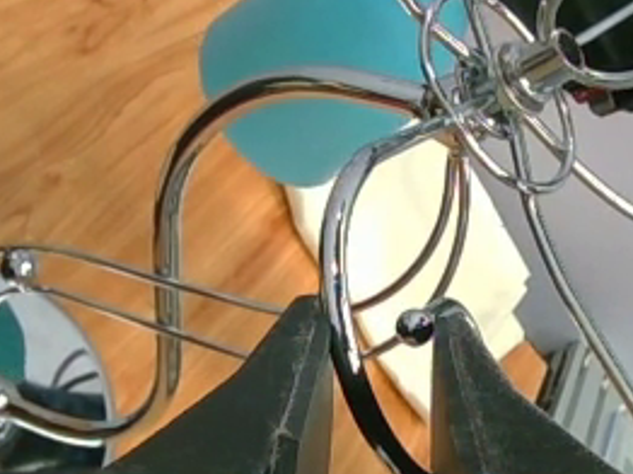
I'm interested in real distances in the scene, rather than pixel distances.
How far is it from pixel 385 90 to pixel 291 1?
13.7cm

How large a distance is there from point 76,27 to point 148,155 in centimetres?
9.1

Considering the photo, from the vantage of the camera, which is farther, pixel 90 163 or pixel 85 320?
pixel 90 163

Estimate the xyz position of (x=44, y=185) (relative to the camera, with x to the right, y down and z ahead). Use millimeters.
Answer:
(-148, -29, 527)

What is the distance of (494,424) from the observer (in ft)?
0.306

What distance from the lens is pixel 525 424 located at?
0.094 meters

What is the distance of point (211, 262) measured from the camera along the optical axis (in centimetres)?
58.7

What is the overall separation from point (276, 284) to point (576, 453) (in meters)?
0.534

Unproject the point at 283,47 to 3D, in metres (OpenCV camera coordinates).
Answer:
(-0.012, -0.073, 0.361)

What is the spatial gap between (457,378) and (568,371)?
2.459ft

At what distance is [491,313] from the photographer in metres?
0.734

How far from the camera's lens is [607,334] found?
32.87 inches

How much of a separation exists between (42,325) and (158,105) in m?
0.192

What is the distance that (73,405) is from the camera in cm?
46.2

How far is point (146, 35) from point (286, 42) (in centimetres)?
29.2

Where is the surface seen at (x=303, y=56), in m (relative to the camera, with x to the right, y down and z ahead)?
(-0.005, -0.068, 0.356)

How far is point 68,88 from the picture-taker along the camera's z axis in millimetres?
566

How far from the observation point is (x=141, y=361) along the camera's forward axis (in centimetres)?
52.4

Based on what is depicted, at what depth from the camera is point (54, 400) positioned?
45.5 cm
